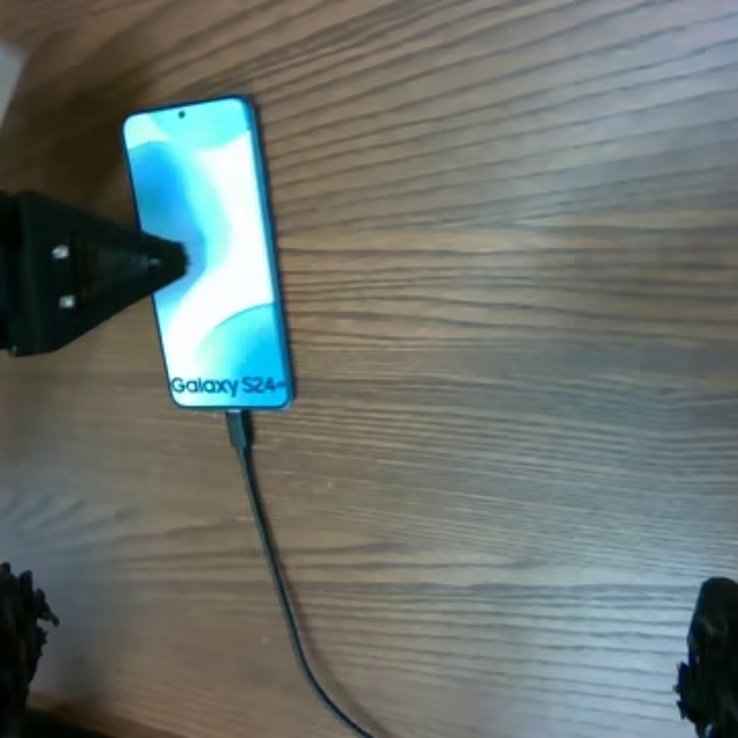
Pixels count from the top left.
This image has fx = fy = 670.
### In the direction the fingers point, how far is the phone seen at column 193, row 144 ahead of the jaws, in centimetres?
It's 27.3 cm.

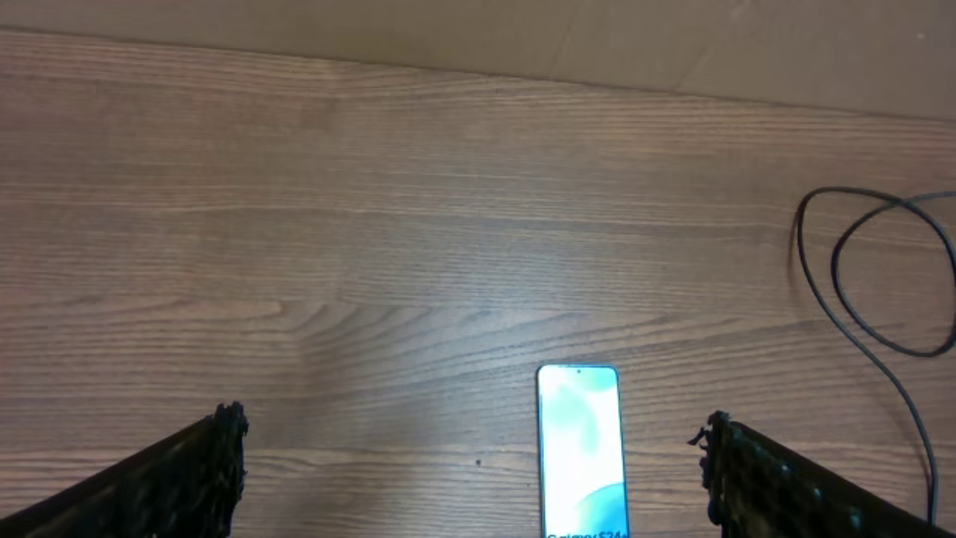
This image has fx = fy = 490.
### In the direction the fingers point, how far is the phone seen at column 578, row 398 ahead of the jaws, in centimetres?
It's 27.0 cm.

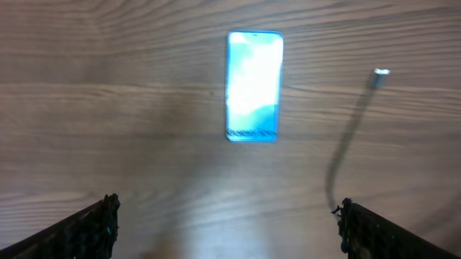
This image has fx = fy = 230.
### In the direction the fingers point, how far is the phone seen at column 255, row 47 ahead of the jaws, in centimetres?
It's 27.3 cm.

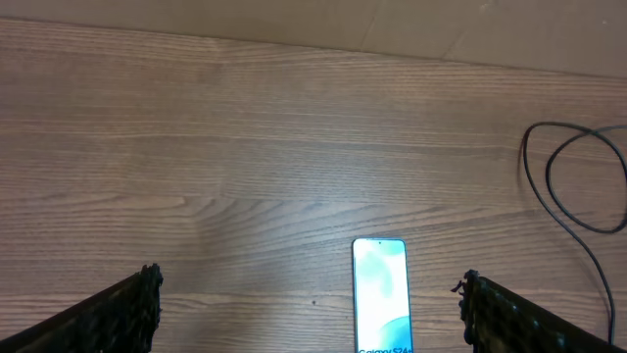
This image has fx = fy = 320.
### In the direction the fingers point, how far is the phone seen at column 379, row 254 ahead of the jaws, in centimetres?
It's 27.6 cm.

